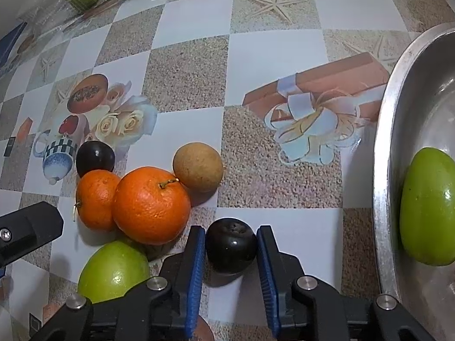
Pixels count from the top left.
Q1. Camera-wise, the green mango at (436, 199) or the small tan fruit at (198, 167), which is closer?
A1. The green mango.

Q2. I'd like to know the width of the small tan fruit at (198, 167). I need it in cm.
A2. 2.5 cm.

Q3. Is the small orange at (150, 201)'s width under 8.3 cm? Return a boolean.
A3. True

